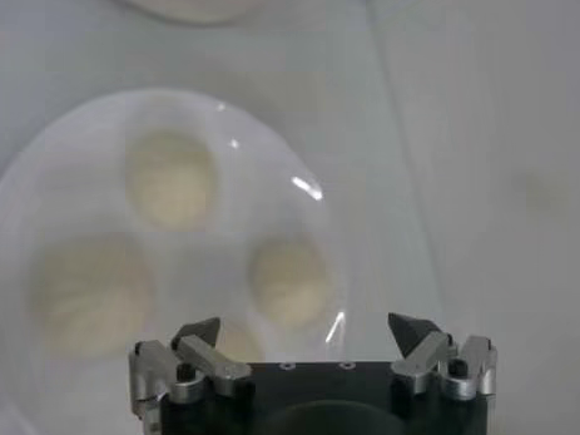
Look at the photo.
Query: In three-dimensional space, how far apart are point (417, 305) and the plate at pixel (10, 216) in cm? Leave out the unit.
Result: 42.8
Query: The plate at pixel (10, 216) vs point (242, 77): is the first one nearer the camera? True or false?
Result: True
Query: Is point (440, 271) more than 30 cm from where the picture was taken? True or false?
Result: True
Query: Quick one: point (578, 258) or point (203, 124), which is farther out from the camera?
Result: point (578, 258)
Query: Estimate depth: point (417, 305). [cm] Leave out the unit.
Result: 50.7
